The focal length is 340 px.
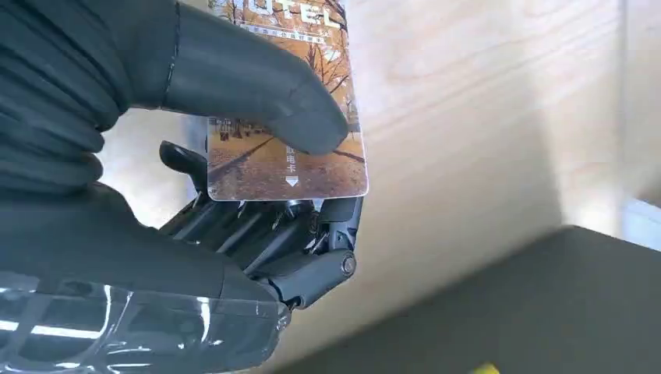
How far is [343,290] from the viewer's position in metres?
0.28

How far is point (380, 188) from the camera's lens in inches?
9.92

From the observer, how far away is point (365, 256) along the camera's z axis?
27.4 centimetres

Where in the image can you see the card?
[287,149]
